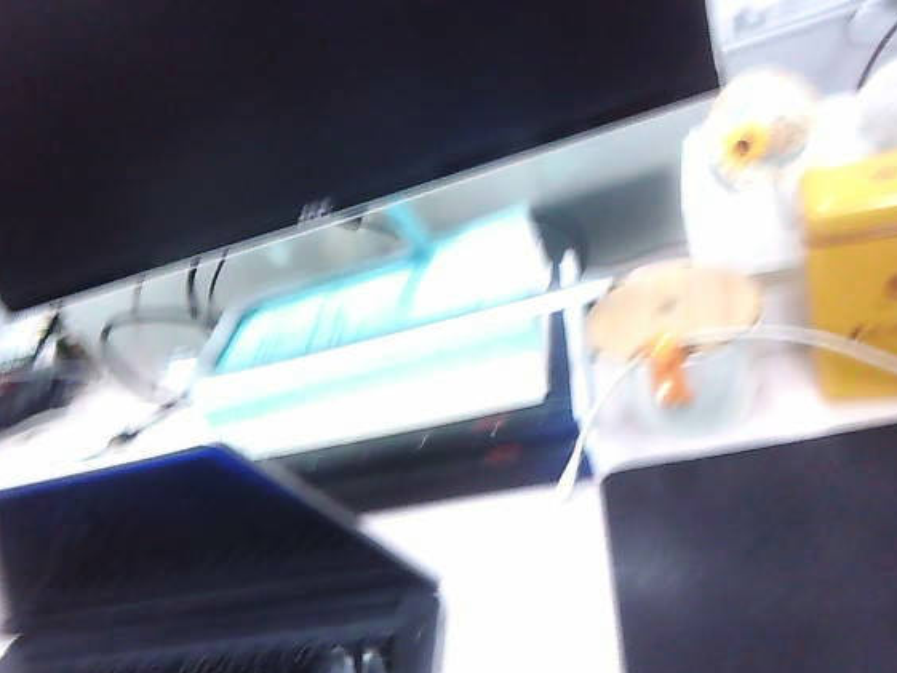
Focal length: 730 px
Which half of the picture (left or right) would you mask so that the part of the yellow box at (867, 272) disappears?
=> right
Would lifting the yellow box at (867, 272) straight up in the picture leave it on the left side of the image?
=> no
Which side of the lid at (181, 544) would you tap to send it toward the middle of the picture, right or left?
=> left
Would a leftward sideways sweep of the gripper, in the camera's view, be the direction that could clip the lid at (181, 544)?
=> yes
